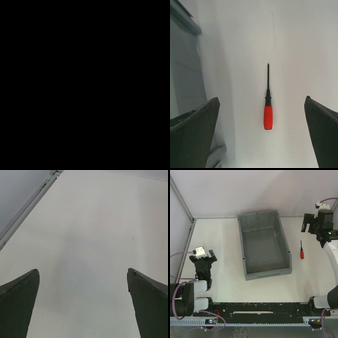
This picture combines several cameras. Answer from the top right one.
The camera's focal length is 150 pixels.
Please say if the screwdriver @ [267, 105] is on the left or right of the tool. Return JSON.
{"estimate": "right"}
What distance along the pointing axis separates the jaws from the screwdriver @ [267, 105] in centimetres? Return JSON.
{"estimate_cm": 11.3}
